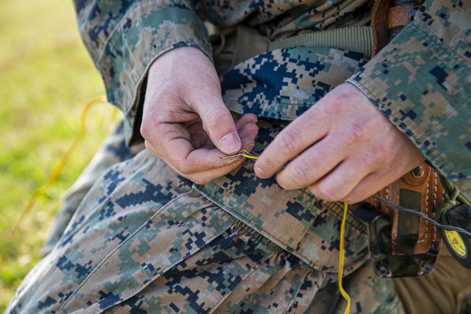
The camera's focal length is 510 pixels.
farther object (the spot at pixel (383, 65) | the spot at pixel (267, 26)) = The spot at pixel (267, 26).
true distance the spot at pixel (383, 65) to the leather sheath at (418, 195) = 14.7 centimeters.
range to the leather sheath at (418, 195) = 53.1 centimeters.
3D dist the spot at pixel (404, 15) to the spot at pixel (267, 26) = 17.2 centimeters.
the spot at pixel (404, 15) range from camera = 52.9 centimeters.
the spot at pixel (460, 35) observed depth = 47.1 centimeters.
